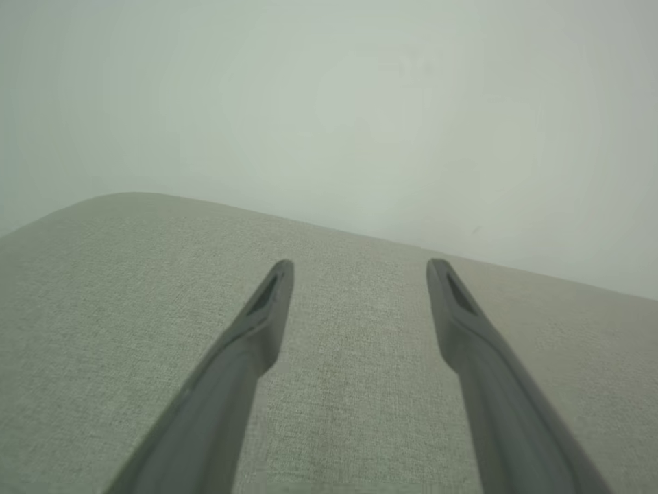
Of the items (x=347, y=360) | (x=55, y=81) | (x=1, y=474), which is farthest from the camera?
(x=55, y=81)

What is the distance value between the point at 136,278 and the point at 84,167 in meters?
0.467

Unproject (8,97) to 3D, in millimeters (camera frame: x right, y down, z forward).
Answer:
(-547, -255, 584)

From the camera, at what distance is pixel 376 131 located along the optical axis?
1.840ft

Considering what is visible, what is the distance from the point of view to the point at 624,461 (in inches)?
7.97

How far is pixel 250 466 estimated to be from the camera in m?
0.177

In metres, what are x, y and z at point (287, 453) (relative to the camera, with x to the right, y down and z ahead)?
(-0.024, 0.118, 0.185)

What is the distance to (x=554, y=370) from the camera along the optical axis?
10.62 inches

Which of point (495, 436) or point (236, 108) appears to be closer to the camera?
point (495, 436)

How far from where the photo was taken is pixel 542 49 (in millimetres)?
484

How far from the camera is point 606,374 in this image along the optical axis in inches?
10.82

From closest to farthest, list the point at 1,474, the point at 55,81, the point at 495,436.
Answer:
the point at 495,436
the point at 1,474
the point at 55,81

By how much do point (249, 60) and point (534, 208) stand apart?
55.6 centimetres

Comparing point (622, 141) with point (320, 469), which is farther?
point (622, 141)

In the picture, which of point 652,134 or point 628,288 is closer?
point 652,134

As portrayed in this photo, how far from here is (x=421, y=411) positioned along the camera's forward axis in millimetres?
217

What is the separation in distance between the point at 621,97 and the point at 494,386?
67.8 cm

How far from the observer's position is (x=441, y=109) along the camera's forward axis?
1.759 ft

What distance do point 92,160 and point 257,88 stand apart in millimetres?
334

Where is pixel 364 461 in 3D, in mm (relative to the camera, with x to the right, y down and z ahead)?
(21, 126, 186)

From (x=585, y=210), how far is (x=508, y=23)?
14.02 inches

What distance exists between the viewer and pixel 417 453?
19.3 cm
